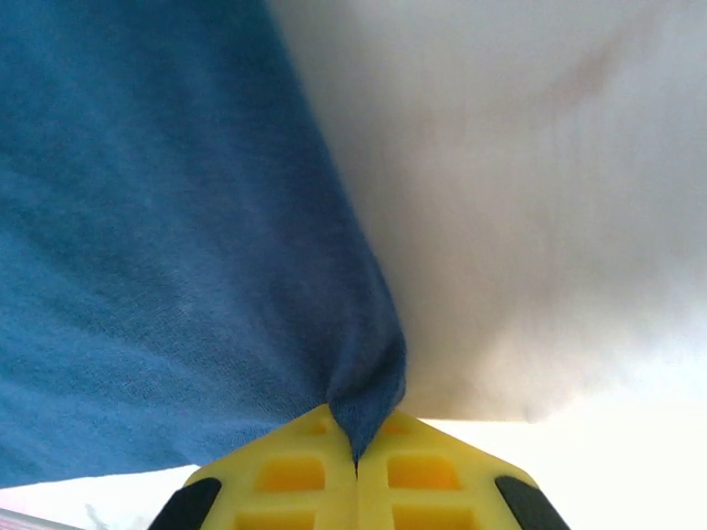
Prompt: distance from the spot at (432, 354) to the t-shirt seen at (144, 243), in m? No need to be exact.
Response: 0.05 meters

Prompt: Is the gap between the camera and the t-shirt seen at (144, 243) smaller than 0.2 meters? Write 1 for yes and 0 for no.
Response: 1

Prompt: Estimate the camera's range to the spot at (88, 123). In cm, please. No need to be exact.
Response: 6 centimeters

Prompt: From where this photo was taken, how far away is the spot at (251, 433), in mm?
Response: 101 millimeters

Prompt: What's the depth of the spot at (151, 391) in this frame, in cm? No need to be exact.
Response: 10 centimeters

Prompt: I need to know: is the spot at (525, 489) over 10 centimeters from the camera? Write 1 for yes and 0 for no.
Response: 0

